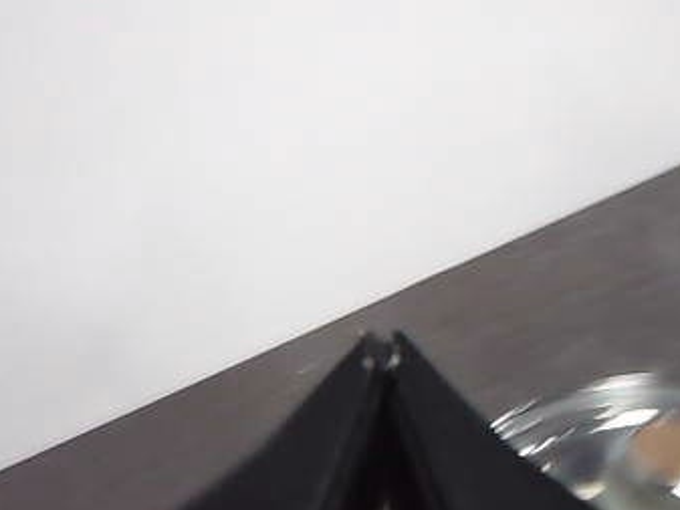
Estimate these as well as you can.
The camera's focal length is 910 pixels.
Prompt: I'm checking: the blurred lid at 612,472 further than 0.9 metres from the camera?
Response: No

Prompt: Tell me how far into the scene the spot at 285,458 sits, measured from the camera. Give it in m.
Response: 0.095

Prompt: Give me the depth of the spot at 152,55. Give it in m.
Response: 0.712

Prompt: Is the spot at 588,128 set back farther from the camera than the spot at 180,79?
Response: Yes

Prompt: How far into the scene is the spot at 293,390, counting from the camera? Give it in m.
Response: 0.802

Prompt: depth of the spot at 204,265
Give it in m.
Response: 0.806

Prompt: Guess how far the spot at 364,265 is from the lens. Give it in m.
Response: 0.893

